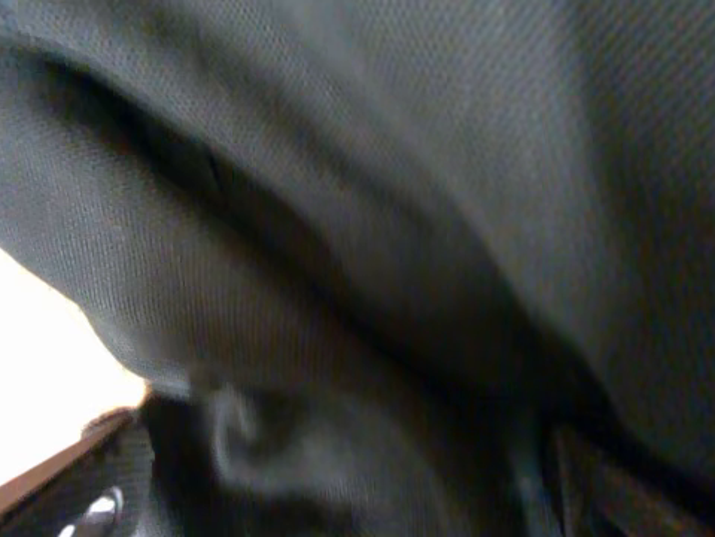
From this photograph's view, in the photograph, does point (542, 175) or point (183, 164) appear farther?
point (183, 164)

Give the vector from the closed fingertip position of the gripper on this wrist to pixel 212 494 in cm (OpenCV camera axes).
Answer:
(-2.9, 1.5, 0.9)

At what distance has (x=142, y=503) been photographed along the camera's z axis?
0.092 metres

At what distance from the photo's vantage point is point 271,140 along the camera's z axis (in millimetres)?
79

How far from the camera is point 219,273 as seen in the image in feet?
0.272

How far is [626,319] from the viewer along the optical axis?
0.204 feet

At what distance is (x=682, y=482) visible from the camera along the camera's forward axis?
6.6 centimetres

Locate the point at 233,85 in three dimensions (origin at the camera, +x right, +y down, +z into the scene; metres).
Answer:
(-0.020, -0.030, 0.078)

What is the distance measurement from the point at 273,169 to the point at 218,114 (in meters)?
0.012

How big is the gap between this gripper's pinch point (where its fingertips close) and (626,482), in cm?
4.8

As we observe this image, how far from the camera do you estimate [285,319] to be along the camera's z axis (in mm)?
84

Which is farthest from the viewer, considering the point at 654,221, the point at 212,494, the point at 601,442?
the point at 212,494

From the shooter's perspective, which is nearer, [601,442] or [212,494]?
[601,442]

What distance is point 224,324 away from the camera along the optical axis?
84mm

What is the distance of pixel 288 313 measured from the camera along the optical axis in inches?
3.30

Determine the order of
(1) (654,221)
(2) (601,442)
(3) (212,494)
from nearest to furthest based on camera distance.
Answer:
(1) (654,221) → (2) (601,442) → (3) (212,494)

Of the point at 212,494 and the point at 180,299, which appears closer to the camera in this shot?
the point at 180,299

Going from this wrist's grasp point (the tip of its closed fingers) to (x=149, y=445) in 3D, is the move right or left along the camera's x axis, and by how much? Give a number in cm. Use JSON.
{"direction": "left", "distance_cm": 3.9}

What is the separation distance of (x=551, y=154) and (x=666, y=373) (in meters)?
0.032

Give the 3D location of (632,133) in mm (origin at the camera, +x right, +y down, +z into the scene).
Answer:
(30, -15, 52)

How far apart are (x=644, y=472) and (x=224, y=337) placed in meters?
0.069

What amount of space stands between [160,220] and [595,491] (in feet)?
0.276

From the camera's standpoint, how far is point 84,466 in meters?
0.071

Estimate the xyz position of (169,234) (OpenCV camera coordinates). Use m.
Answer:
(-0.032, -0.006, 0.082)

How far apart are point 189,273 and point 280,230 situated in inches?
0.68

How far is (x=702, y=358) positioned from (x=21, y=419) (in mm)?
219
